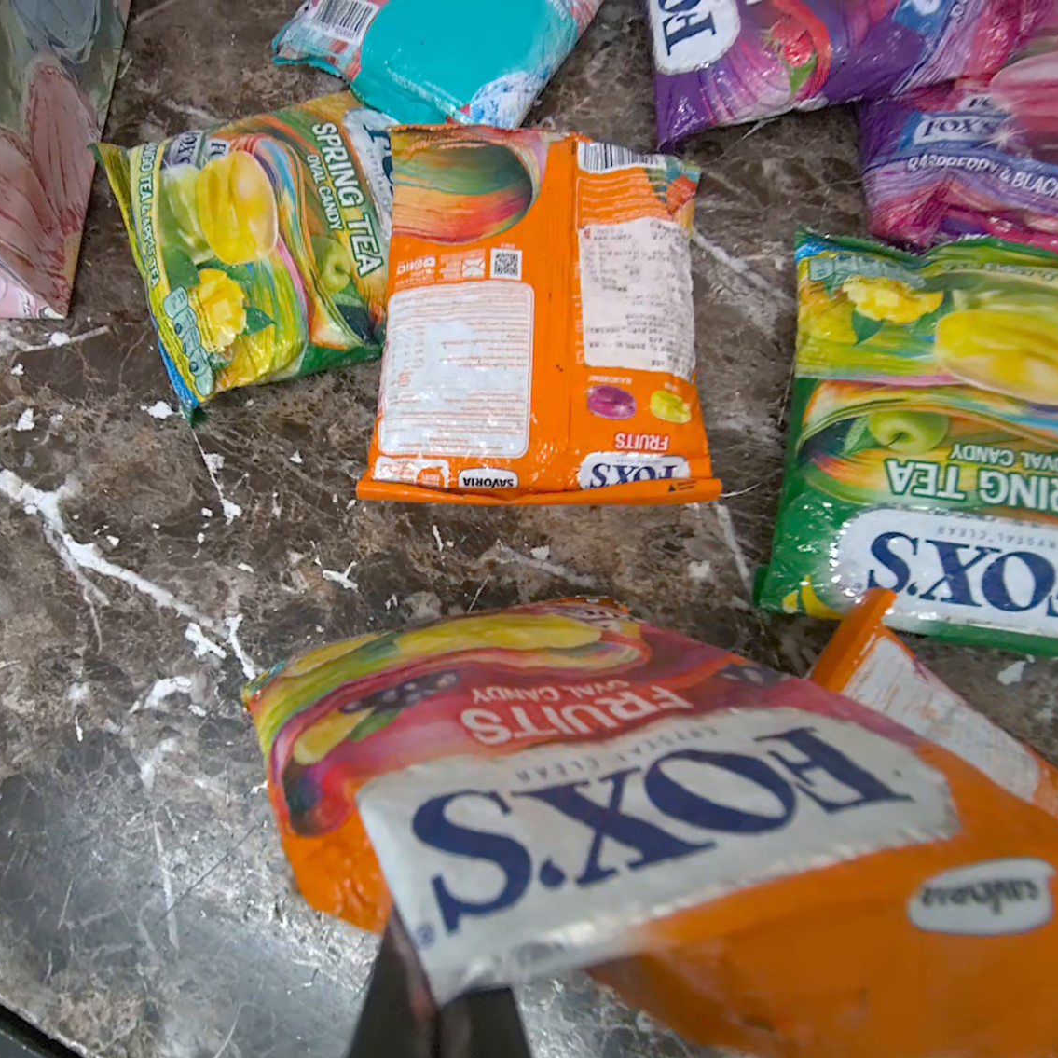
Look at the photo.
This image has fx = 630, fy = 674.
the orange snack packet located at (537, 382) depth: 8.9 in.
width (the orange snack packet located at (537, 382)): 4.6 in.
